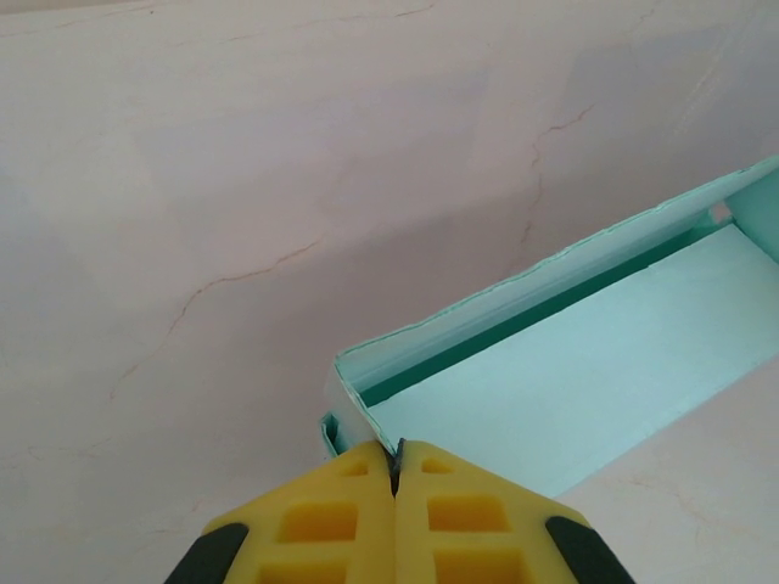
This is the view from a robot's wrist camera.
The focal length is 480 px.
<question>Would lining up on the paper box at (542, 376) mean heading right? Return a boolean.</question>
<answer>True</answer>
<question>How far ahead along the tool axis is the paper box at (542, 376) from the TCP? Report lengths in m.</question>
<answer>0.032 m</answer>
